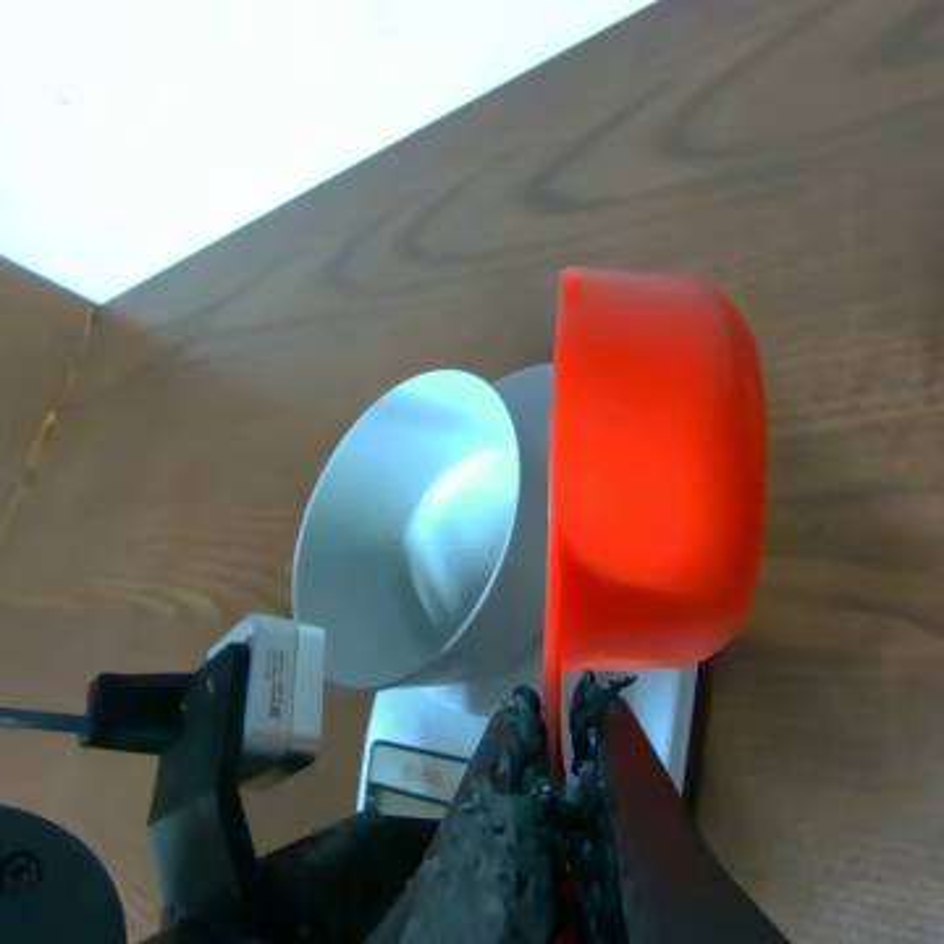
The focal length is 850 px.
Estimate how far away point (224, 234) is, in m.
0.786
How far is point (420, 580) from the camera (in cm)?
35.0
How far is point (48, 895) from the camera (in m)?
0.136
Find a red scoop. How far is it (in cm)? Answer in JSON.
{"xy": [656, 449], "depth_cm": 9.1}
